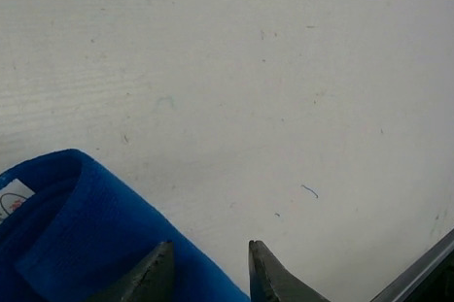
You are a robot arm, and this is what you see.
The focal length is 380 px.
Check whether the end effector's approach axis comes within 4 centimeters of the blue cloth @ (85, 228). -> no
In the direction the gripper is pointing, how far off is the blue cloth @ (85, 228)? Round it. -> 1 centimeter
